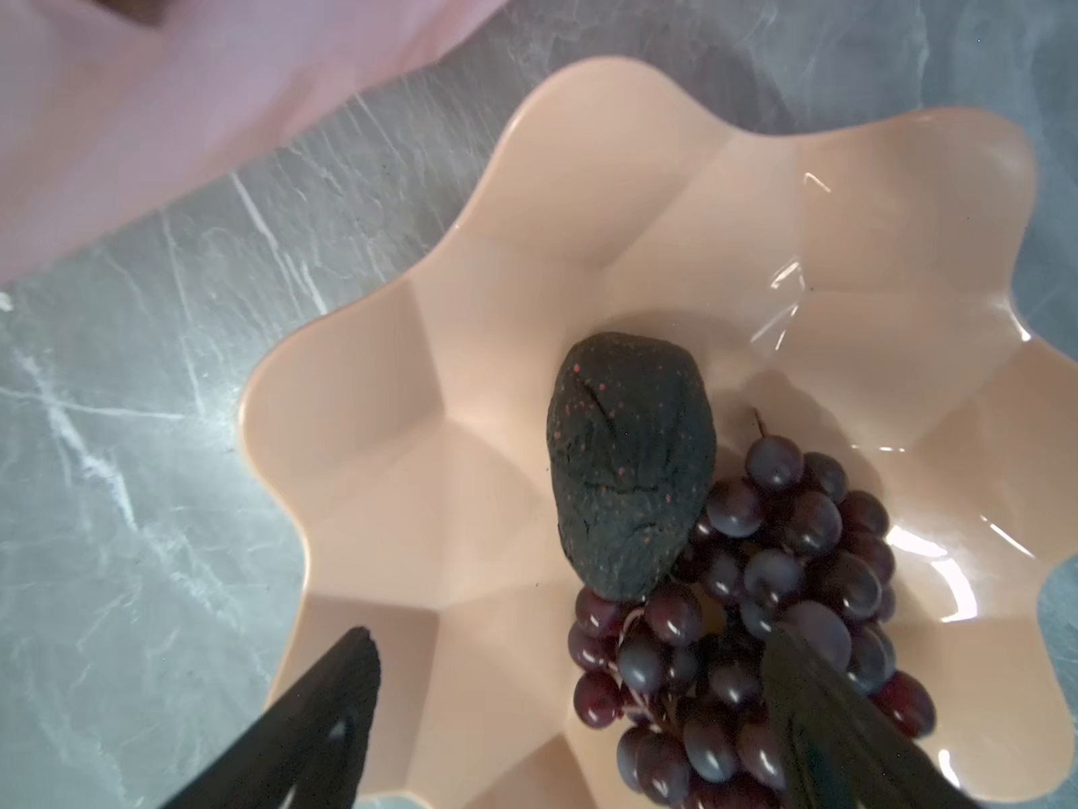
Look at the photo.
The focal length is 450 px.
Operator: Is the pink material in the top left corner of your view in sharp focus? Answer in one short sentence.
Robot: No, the pink material in the top left corner looks blurry.
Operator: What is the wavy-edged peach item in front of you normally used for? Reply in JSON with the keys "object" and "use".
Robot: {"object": "bowl", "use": "holding or serving food such as fruit"}
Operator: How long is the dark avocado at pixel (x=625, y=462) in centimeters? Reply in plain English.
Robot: Somewhere around 8 cm.
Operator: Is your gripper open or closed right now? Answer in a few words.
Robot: Open, with the fingers apart.
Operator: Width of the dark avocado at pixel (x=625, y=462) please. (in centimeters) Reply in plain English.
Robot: Around 5 cm across.
